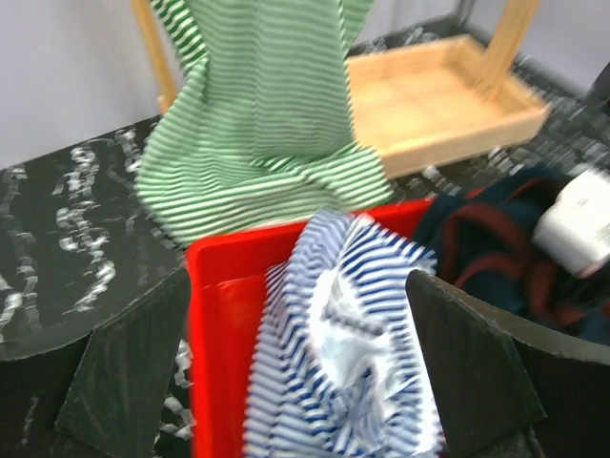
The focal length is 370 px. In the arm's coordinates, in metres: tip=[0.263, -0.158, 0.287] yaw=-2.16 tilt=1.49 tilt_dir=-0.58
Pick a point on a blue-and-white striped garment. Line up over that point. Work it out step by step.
Blue-and-white striped garment: at (339, 385)
Spot straight below the gripper: (304, 400)
Gap right in the picture ≈ 0.031 m
Gap up in the picture ≈ 0.011 m
Picture right, in the arm's axes = (cos(yaw), sin(yaw)) = (cos(-2.16), sin(-2.16)) = (-0.556, -0.831)
Picture up, in the arm's axes = (-sin(yaw), cos(yaw)) = (0.831, -0.556)
Move = gap right * picture right + gap up * picture up = 0.031 * (-0.556, -0.831) + 0.011 * (0.831, -0.556) = (-0.008, -0.032) m
New position = tip + move = (0.263, -0.158) + (-0.008, -0.032) = (0.255, -0.190) m
Length of the move = sqrt((-0.008)^2 + (-0.032)^2) = 0.033 m
Lined up to begin with (within 0.02 m)? 0.033 >= 0.02, so no
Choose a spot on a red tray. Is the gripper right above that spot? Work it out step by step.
Red tray: at (227, 264)
Spot straight below the gripper: (304, 400)
Gap right in the picture ≈ -0.091 m
Gap up in the picture ≈ 0.146 m
Picture right, in the arm's axes = (cos(yaw), sin(yaw)) = (cos(-2.16), sin(-2.16)) = (-0.556, -0.831)
Picture up, in the arm's axes = (-sin(yaw), cos(yaw)) = (0.831, -0.556)
Move = gap right * picture right + gap up * picture up = -0.091 * (-0.556, -0.831) + 0.146 * (0.831, -0.556) = (0.172, -0.006) m
New position = tip + move = (0.263, -0.158) + (0.172, -0.006) = (0.435, -0.164) m
Length of the move = sqrt(0.172^2 + (-0.006)^2) = 0.172 m
Lined up (within 0.02 m)? 0.172 >= 0.02, so no
